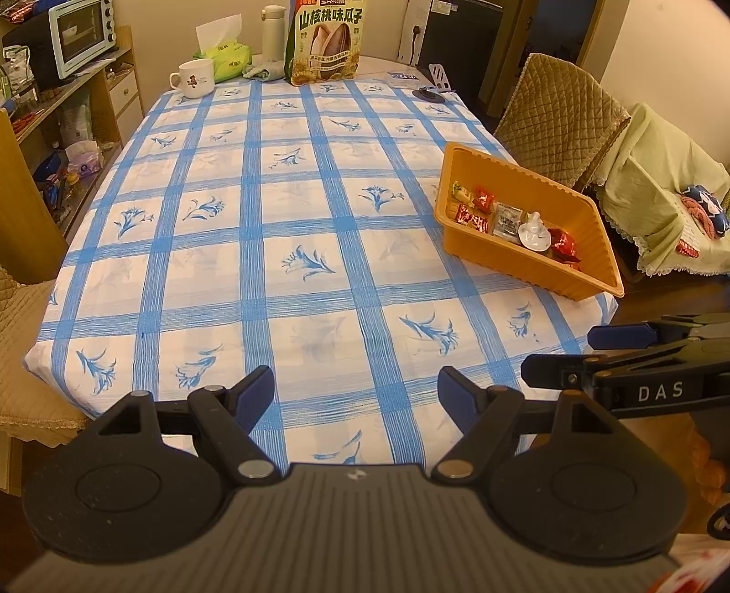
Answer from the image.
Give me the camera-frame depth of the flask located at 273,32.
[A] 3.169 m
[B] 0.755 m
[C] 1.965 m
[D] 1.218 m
[B]
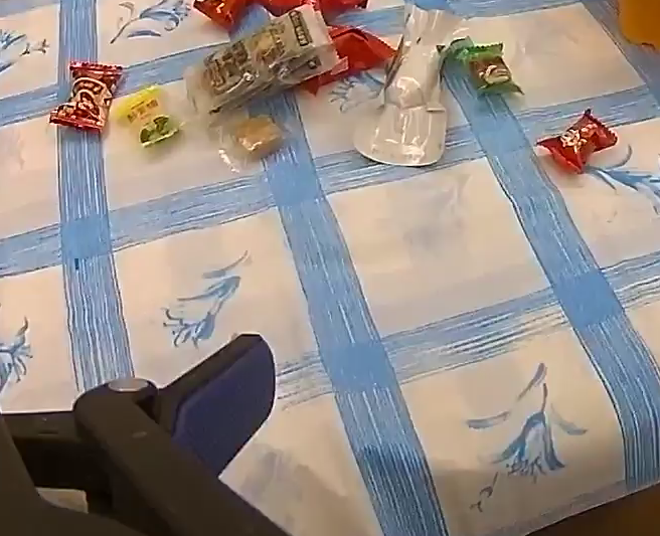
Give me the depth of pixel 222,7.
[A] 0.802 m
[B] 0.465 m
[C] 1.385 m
[B]
